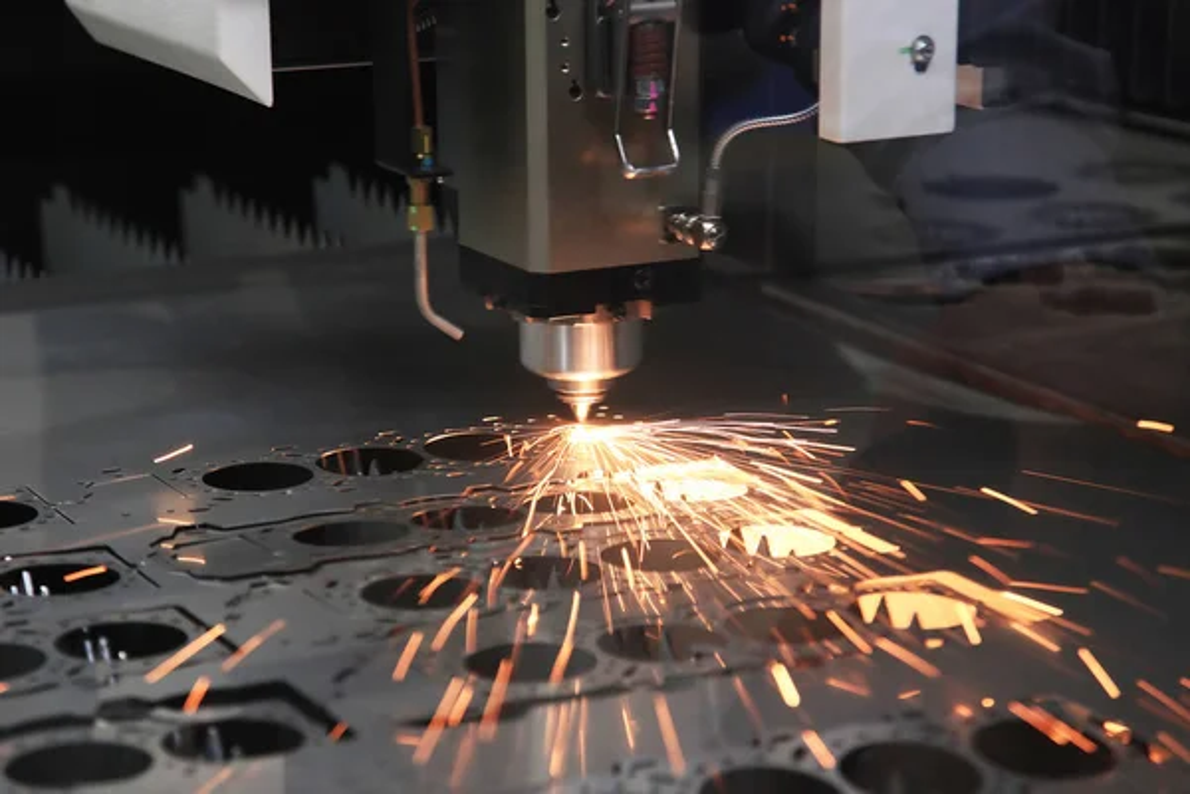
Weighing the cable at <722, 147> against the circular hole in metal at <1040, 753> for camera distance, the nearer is the circular hole in metal.
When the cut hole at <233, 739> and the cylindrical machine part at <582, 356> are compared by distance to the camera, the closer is the cut hole.
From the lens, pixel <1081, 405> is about 1.62m away.
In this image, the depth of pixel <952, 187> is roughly 1.76m.
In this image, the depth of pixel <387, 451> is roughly 1.55m.
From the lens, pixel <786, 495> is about 1.47m away.
